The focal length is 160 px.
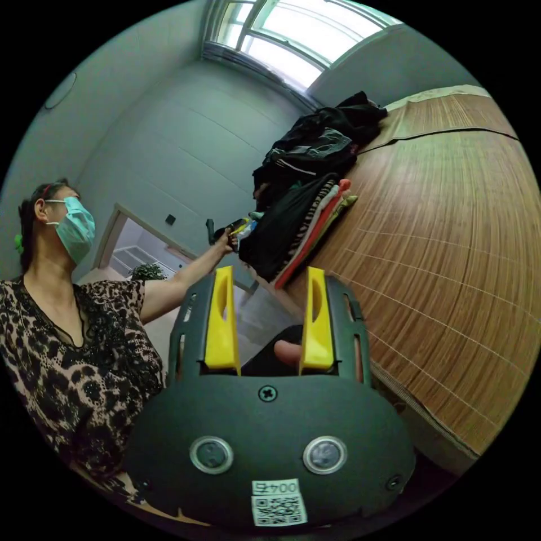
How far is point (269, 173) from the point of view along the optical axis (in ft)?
2.81

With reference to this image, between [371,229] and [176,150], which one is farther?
[176,150]

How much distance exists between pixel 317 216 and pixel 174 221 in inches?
70.07

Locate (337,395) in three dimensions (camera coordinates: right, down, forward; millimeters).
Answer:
(23, 42, 41)

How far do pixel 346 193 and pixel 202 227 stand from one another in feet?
5.54

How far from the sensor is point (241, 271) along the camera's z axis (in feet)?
6.60

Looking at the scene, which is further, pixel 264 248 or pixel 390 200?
pixel 264 248

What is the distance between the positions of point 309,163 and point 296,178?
0.12 meters

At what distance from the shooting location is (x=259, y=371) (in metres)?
0.32

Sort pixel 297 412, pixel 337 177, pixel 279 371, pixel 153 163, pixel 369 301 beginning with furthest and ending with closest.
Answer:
pixel 153 163, pixel 337 177, pixel 279 371, pixel 369 301, pixel 297 412

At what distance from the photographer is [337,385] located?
4.4 centimetres

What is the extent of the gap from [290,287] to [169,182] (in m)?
1.93

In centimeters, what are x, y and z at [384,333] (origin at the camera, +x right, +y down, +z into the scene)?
(17.2, 8.9, 19.1)

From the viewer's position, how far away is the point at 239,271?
2016 millimetres

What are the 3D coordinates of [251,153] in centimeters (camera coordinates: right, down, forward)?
(-24.2, -149.0, 159.5)

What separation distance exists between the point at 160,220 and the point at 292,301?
1891mm

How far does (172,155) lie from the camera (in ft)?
4.37

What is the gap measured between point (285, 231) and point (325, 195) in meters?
0.16

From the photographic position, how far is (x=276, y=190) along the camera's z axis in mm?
844

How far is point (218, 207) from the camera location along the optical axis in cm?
170.2

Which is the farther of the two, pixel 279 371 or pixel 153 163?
pixel 153 163

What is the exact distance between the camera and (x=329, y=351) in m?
0.06

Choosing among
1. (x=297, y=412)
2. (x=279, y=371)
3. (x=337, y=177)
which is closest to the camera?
(x=297, y=412)
